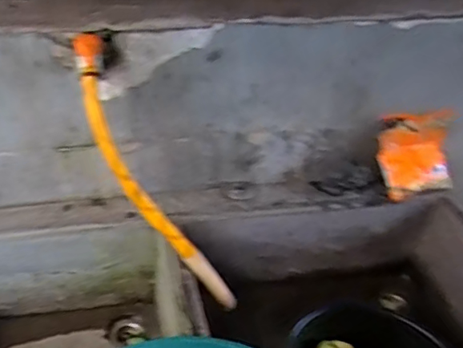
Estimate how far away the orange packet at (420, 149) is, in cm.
90.2
